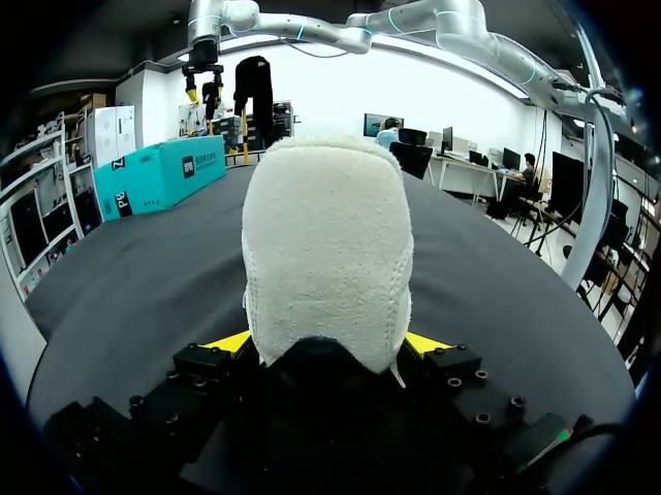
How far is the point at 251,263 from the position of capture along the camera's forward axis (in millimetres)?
70

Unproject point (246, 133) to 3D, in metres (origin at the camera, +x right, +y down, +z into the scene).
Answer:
(-0.876, -1.272, 1.957)

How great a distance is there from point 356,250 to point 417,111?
3702 millimetres

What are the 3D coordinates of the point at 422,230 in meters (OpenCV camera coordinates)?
(0.133, -0.031, 0.287)

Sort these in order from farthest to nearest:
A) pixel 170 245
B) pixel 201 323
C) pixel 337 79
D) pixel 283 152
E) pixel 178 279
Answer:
pixel 337 79
pixel 170 245
pixel 178 279
pixel 201 323
pixel 283 152

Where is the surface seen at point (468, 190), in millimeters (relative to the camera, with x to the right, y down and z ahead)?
(2673, -1198, 3432)

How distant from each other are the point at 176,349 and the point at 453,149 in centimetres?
398.3

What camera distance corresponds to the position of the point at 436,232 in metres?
0.282

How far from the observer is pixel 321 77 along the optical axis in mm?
2400

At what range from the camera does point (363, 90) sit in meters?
2.524

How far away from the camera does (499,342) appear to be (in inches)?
4.65

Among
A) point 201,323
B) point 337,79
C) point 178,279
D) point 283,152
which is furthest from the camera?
point 337,79

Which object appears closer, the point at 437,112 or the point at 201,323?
the point at 201,323

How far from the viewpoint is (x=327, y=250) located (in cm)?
6.7

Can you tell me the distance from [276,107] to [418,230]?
2.805 metres

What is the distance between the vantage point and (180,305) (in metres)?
0.152

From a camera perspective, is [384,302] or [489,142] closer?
[384,302]

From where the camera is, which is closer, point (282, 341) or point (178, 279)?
point (282, 341)

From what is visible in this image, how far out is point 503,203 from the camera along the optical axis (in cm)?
263.9

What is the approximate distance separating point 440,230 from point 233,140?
2.939m

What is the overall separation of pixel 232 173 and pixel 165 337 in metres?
0.748

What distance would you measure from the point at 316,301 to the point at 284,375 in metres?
0.032

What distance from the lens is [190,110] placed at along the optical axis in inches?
94.89
